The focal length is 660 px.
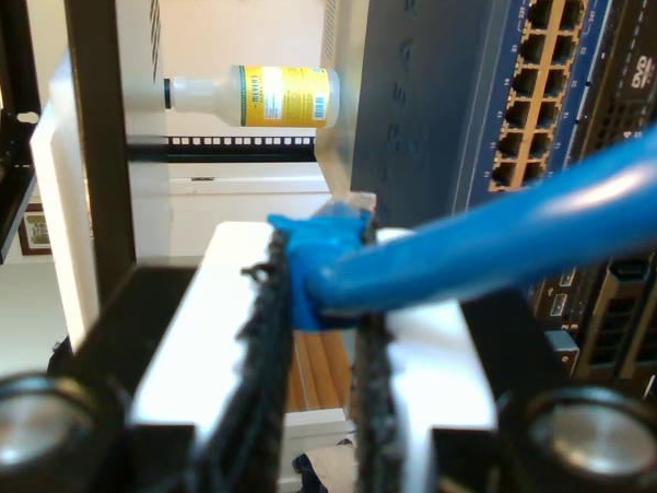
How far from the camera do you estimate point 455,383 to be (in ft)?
0.235

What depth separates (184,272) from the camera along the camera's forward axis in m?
0.091

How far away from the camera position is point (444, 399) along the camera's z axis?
0.069 metres

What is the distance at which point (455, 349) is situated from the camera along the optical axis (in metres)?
0.077

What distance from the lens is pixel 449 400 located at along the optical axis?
69 millimetres

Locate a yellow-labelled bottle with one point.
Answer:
(262,96)

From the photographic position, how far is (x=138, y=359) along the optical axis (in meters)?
0.074

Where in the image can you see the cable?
(497, 242)

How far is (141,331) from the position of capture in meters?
0.079

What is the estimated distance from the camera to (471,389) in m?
0.071
